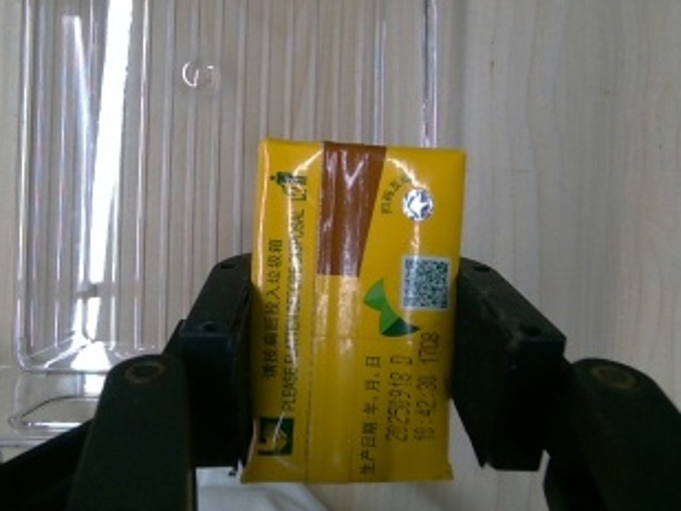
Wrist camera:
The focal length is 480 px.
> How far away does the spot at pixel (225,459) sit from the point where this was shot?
It's about 6.7 cm away.
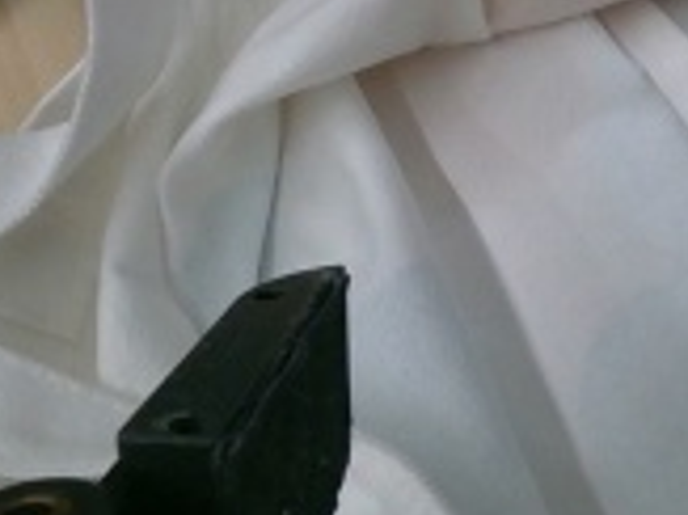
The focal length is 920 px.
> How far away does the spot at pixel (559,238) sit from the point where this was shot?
It's about 20.1 cm away.
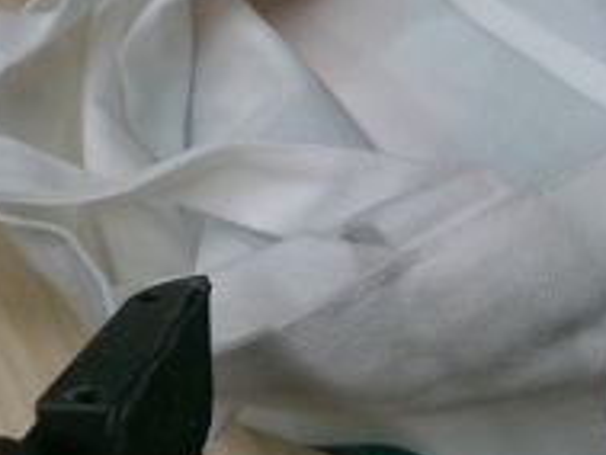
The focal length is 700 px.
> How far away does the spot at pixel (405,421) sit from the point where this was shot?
It's about 13.2 cm away.
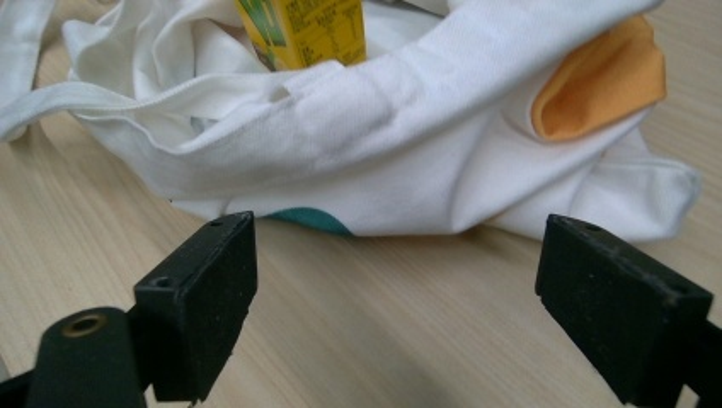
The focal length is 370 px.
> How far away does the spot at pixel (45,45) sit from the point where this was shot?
It's about 25.8 cm away.
